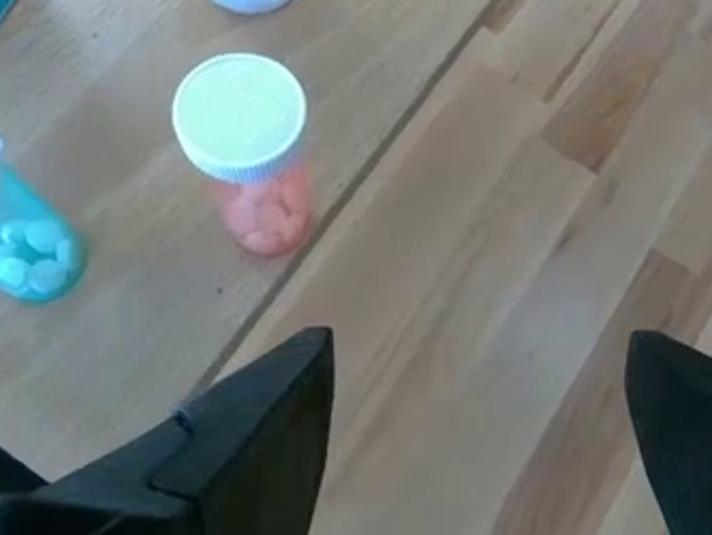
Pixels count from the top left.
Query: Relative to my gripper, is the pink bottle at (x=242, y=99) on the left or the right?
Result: left
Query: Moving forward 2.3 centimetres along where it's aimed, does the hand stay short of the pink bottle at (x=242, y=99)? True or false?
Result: true
